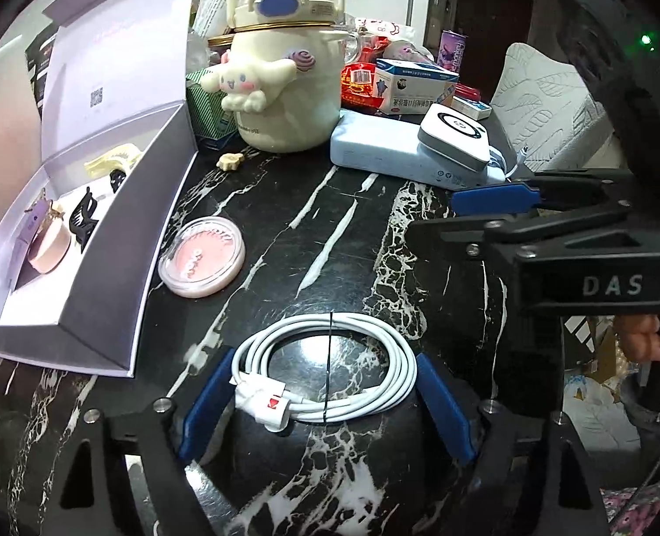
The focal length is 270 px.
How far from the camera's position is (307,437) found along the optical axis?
0.323 feet

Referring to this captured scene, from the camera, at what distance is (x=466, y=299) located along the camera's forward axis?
0.471 feet

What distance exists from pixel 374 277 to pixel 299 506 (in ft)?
0.406

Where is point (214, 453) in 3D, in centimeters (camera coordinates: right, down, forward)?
(-5.0, 8.1, 9.0)

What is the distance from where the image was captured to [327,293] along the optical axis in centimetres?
14.3

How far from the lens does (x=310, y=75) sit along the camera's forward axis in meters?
0.160

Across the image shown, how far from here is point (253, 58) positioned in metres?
0.143

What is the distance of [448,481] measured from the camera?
8.4cm

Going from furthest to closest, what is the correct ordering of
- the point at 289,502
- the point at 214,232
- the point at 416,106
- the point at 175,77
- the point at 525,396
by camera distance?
1. the point at 416,106
2. the point at 175,77
3. the point at 214,232
4. the point at 525,396
5. the point at 289,502

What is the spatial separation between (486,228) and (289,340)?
0.328ft

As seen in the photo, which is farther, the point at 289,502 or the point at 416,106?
the point at 416,106

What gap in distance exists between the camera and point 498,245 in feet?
0.270

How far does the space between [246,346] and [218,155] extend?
0.648 ft

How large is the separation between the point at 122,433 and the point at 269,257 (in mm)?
122

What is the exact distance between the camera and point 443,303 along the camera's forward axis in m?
0.141

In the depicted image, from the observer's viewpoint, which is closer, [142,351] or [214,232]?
[142,351]

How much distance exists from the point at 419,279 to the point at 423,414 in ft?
0.250

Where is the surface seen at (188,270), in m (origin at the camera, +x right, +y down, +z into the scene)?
(-0.079, 0.001, 0.136)

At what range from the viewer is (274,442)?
0.096 m

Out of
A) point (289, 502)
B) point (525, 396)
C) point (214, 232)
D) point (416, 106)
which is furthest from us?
point (416, 106)

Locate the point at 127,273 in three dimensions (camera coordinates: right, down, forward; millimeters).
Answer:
(-111, 2, 117)

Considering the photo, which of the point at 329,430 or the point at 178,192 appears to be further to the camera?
the point at 178,192

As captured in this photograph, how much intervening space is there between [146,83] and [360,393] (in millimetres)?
313
